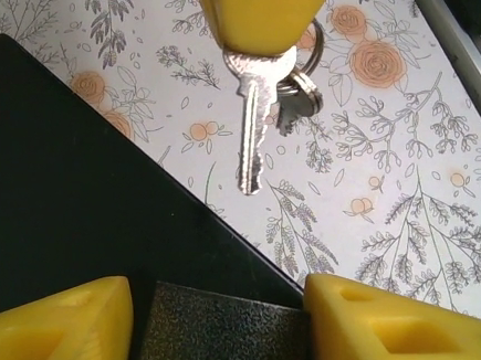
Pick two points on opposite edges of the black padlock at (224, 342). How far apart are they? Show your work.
Actual span ≈ 3.2 cm
Endpoints: (143, 342), (310, 342)
Span in the image = 310 − 143 = 167 px
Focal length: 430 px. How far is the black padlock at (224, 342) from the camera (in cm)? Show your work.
Depth = focal length × actual span ÷ span in the image = 430 × 3.2 ÷ 167 = 8.2 cm
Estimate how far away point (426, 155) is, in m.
0.29
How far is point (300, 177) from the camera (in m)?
0.28
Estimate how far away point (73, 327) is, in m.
0.07
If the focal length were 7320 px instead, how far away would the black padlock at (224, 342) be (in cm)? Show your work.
Depth = focal length × actual span ÷ span in the image = 7320 × 3.2 ÷ 167 = 140.3 cm
